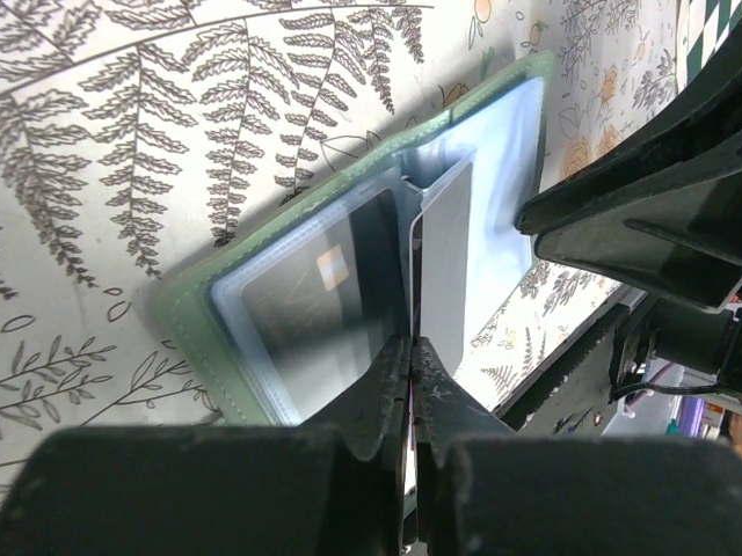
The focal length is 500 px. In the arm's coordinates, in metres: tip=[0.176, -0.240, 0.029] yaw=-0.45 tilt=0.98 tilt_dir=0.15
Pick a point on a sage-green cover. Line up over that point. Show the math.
Sage-green cover: at (183, 306)
Spot straight below the gripper: (373, 331)
Offset right in the picture ~ -0.055 m
Offset up in the picture ~ 0.027 m
Picture right, in the arm's axes = (cos(yaw), sin(yaw)) = (cos(-0.45), sin(-0.45)) = (0.900, -0.435)
Picture up, in the arm's axes = (-sin(yaw), cos(yaw)) = (0.435, 0.900)
Move = offset right * picture right + offset up * picture up = -0.055 * (0.900, -0.435) + 0.027 * (0.435, 0.900) = (-0.038, 0.048) m
Goal = tip + move = (0.176, -0.240) + (-0.038, 0.048) = (0.138, -0.192) m
Distance to move = sqrt((-0.038)**2 + 0.048**2) = 0.061 m
Already lined up (within 0.02 m)? 0.061 >= 0.02, so no
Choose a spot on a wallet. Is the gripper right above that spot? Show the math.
Wallet: at (391, 255)
Spot straight below the gripper: (373, 331)
Offset right in the picture ~ 0.007 m
Offset up in the picture ~ 0.023 m
Picture right, in the arm's axes = (cos(yaw), sin(yaw)) = (cos(-0.45), sin(-0.45)) = (0.900, -0.435)
Picture up, in the arm's axes = (-sin(yaw), cos(yaw)) = (0.435, 0.900)
Move = offset right * picture right + offset up * picture up = 0.007 * (0.900, -0.435) + 0.023 * (0.435, 0.900) = (0.016, 0.018) m
Goal = tip + move = (0.176, -0.240) + (0.016, 0.018) = (0.192, -0.222) m
Distance to move = sqrt(0.016**2 + 0.018**2) = 0.024 m
Lined up (within 0.02 m)? 0.024 >= 0.02, so no
